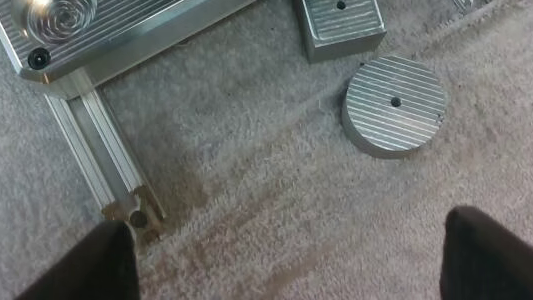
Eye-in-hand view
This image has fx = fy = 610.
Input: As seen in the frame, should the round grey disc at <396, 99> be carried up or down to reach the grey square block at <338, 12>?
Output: up
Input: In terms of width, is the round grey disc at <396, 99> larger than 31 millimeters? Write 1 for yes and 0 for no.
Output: 1
